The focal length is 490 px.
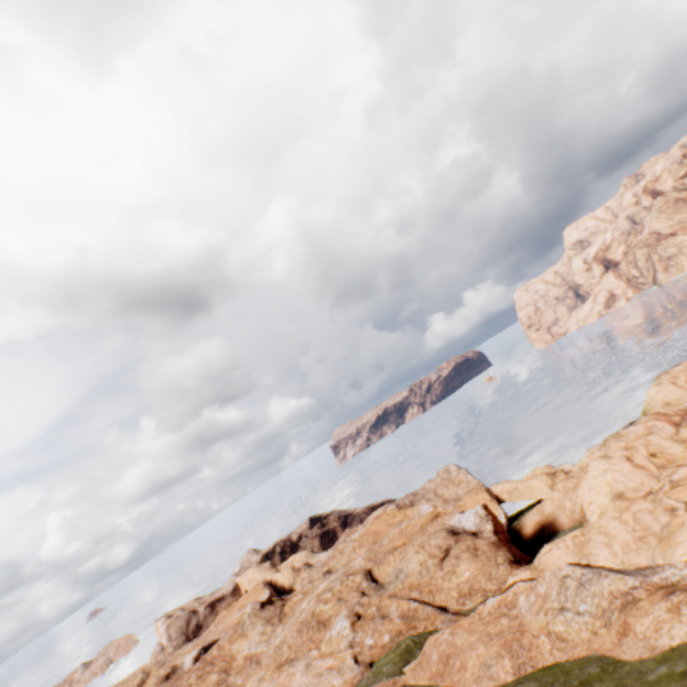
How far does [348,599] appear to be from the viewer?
4214 centimetres

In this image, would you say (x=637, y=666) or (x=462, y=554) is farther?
(x=462, y=554)

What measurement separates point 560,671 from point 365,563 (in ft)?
118

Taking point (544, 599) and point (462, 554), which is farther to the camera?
point (462, 554)

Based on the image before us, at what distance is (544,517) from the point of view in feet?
155

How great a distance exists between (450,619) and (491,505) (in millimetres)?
34566

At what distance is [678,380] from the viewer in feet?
169

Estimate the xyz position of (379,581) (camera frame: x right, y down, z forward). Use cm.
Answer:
(344, 2190, 4440)

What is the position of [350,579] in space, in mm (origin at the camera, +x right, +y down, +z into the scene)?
(817, 22492, 46040)

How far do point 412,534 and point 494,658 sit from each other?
32.1m

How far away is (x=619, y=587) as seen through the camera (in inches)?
752

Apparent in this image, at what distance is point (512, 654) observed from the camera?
2080 centimetres

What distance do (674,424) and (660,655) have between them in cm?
2287

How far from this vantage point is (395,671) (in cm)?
2871

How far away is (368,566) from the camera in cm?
4739

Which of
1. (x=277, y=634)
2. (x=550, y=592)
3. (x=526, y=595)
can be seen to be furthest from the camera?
(x=277, y=634)

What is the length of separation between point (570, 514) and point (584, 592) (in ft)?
88.5

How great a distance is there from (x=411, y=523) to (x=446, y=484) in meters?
23.5

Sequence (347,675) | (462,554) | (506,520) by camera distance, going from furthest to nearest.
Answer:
(506,520)
(462,554)
(347,675)

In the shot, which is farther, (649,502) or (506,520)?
(506,520)

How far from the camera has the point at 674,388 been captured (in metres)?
50.8

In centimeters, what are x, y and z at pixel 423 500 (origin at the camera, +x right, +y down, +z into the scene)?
(1311, 2544, 7754)

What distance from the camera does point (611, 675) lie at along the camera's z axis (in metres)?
15.8
